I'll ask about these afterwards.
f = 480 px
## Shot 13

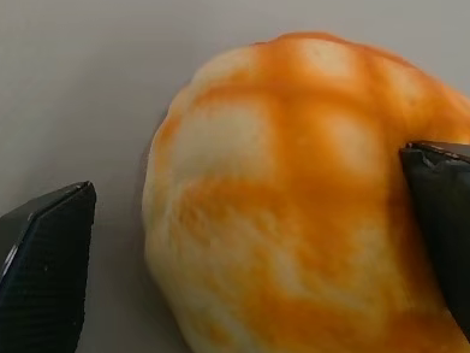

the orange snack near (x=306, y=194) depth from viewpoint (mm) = 78
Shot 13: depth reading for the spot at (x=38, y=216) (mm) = 75
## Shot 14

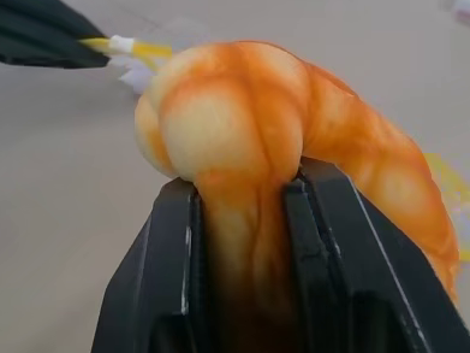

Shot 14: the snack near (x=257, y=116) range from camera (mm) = 77
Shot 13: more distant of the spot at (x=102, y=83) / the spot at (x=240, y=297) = spot at (x=102, y=83)
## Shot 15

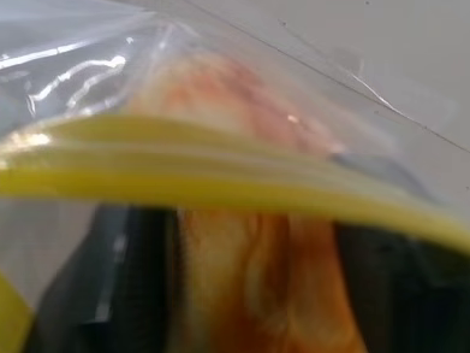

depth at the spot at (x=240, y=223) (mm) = 78
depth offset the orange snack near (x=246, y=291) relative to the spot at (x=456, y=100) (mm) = -167
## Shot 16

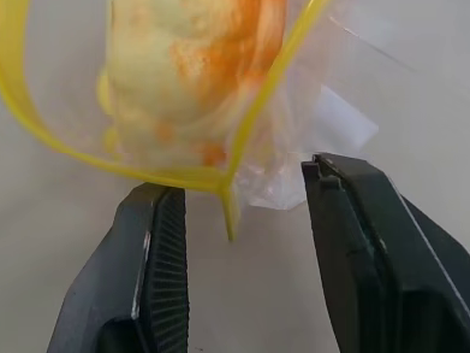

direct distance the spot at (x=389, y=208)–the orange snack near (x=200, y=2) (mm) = 42
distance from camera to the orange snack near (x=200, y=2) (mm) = 69
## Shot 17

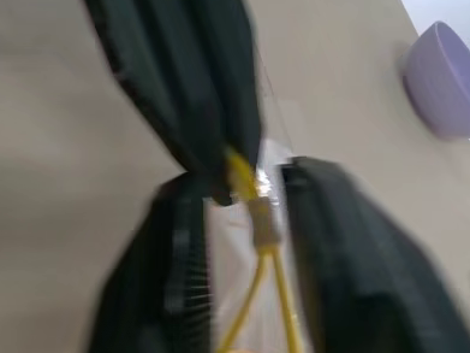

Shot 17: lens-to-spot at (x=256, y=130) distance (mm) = 113
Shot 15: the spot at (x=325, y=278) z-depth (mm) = 82
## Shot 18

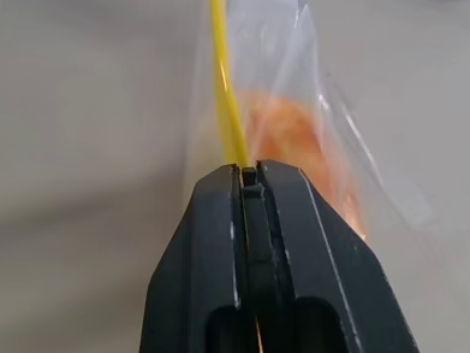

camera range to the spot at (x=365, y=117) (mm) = 293
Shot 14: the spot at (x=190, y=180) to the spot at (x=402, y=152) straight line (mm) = 57
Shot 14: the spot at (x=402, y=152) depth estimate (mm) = 113
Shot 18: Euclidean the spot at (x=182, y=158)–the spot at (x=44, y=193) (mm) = 61
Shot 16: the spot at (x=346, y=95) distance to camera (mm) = 205
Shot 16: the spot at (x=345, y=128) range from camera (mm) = 185
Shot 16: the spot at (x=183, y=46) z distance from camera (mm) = 71
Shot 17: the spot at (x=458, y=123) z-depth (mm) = 430
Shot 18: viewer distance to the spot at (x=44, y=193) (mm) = 164
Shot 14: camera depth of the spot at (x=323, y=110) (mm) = 98
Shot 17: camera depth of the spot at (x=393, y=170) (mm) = 389
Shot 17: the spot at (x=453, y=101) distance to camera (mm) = 422
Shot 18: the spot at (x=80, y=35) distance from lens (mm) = 202
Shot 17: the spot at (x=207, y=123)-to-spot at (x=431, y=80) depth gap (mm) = 329
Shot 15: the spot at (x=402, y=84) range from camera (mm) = 246
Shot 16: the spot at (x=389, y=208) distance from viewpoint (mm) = 72
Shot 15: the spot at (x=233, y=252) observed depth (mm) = 78
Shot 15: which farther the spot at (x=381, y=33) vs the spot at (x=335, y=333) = spot at (x=381, y=33)
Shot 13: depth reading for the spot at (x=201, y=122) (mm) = 90
